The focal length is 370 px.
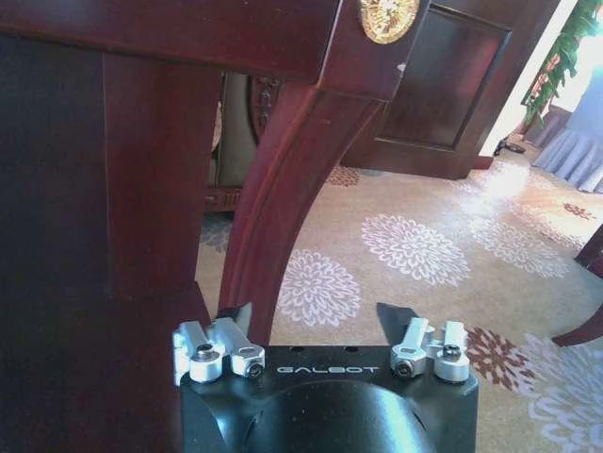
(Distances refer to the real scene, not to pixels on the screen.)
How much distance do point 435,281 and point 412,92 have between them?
1.016 meters

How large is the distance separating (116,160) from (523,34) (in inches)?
79.23

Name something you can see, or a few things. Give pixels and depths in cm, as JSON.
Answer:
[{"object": "curved table leg", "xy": [283, 197], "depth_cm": 34.9}]

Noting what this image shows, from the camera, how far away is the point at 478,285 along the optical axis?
4.298 feet

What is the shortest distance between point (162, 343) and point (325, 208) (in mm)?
924

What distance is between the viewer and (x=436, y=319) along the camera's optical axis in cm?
110.4

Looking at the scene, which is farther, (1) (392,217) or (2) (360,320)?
(1) (392,217)

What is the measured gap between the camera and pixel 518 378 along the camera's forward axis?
987 millimetres

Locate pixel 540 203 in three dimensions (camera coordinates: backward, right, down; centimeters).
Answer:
(-223.4, 147.8, -15.8)

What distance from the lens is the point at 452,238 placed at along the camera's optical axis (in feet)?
5.132

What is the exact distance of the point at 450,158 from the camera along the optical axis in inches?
82.52

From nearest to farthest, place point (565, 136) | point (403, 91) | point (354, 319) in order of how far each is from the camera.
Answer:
point (354, 319) → point (403, 91) → point (565, 136)

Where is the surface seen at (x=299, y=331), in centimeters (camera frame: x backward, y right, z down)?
(-93.5, 0.3, 25.9)

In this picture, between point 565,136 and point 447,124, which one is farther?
point 565,136

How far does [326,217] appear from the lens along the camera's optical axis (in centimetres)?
144.7

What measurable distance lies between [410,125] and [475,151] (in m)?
0.497

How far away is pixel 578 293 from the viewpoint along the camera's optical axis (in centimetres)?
144.7

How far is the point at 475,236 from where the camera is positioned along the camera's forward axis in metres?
1.637
